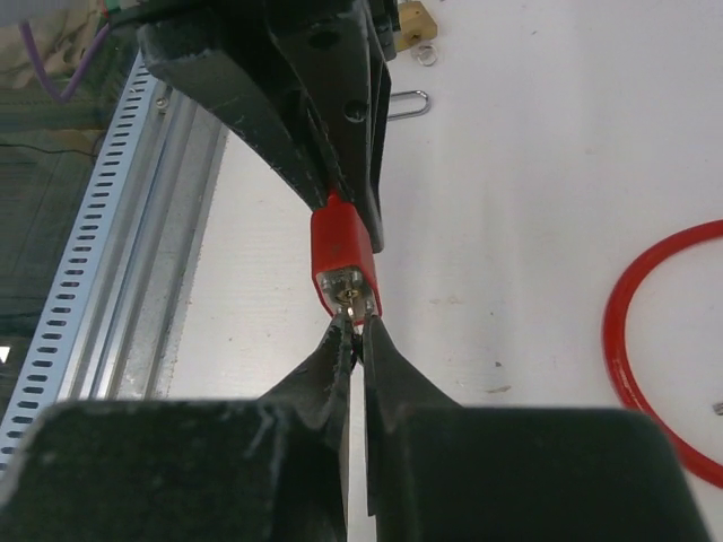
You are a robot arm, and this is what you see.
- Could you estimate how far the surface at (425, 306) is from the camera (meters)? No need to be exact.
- 0.31 m
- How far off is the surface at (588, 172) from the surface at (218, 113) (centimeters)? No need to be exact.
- 30 cm
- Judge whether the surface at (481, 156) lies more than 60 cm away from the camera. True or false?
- false
